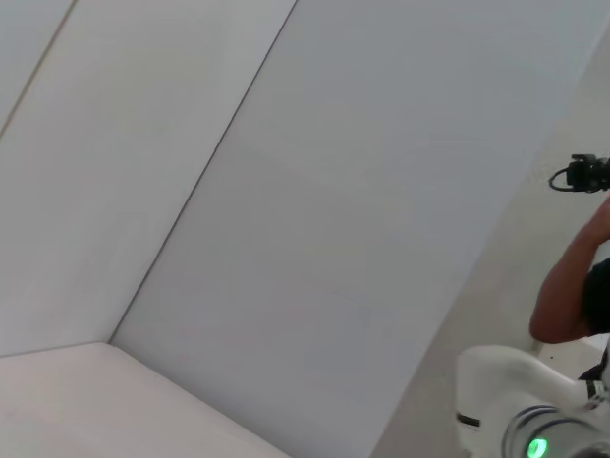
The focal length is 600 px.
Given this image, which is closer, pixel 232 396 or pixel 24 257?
pixel 24 257

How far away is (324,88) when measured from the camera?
0.801 metres

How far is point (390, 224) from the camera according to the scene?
30.70 inches

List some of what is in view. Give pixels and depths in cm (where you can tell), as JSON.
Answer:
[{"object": "wall", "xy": [285, 240], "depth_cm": 79.3}, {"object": "person", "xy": [579, 278]}]

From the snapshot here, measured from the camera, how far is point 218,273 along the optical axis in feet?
2.623

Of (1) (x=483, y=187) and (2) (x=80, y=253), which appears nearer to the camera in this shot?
(2) (x=80, y=253)

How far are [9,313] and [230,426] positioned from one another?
1.025ft

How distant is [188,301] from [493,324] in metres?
1.007

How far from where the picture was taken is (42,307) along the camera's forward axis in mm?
615

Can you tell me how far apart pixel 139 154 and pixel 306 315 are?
301mm

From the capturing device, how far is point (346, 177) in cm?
78.9

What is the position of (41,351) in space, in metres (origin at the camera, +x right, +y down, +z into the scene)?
(-0.289, 0.135, 0.659)

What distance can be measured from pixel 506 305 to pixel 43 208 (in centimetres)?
129.2

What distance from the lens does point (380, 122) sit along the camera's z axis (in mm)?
790

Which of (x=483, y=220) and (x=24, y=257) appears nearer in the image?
(x=24, y=257)

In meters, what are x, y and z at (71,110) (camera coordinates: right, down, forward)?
(-0.195, -0.099, 0.502)

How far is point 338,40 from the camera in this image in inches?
31.61

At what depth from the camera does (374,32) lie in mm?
799
